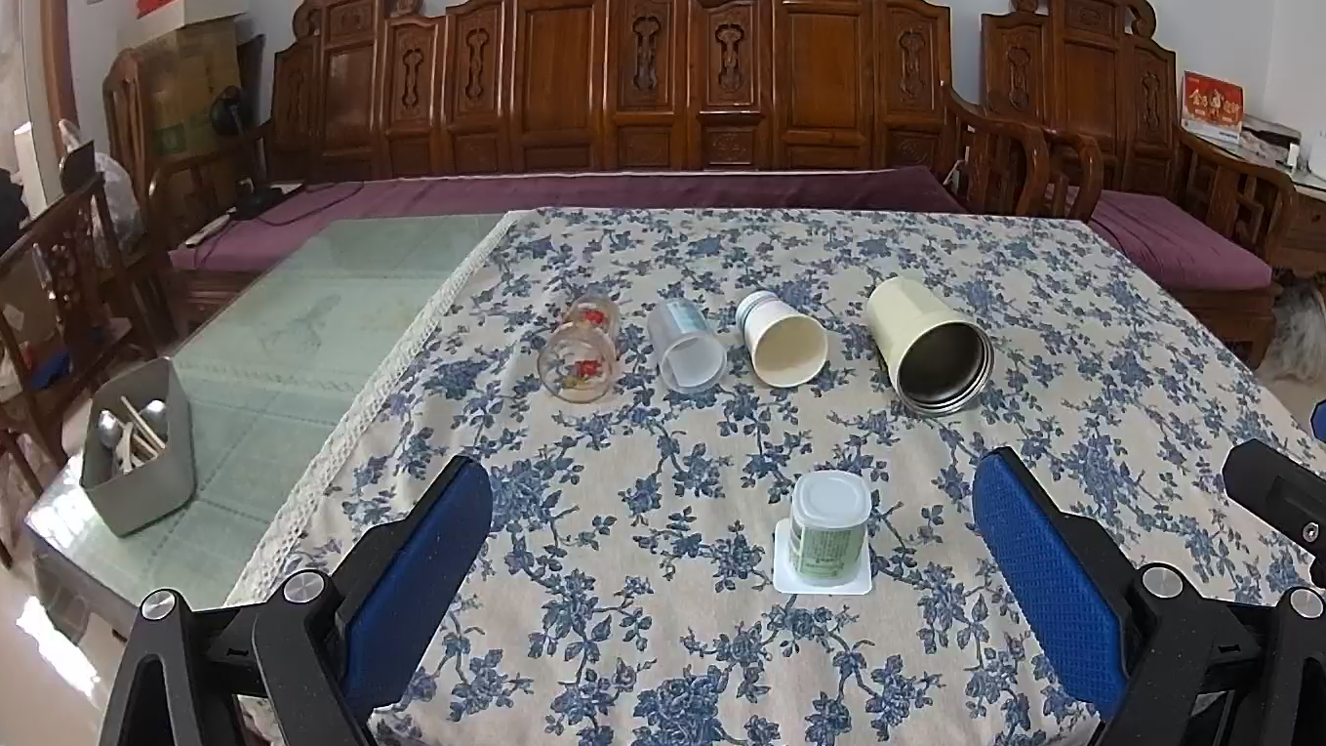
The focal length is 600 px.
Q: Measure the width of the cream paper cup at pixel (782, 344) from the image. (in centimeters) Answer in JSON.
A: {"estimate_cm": 9.2}
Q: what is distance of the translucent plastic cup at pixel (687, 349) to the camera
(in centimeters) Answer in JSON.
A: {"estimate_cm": 52.4}
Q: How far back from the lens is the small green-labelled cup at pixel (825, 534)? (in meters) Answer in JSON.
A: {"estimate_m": 0.320}
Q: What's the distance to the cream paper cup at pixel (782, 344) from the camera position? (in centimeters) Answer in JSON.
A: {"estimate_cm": 52.5}
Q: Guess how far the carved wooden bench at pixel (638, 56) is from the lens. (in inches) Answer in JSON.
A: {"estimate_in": 58.9}
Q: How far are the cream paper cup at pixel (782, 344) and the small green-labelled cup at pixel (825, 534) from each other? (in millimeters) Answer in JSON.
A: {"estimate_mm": 224}
